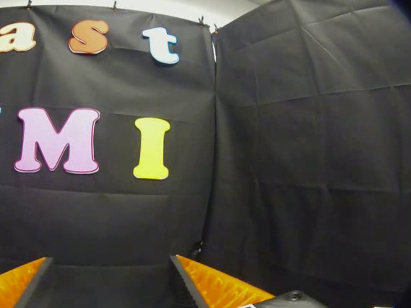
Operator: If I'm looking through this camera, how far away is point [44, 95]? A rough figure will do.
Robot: ~0.79m
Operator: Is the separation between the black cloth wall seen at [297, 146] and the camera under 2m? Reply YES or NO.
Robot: YES
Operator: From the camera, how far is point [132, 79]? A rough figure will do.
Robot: ~1.02m
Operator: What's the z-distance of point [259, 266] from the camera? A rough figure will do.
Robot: ~0.95m
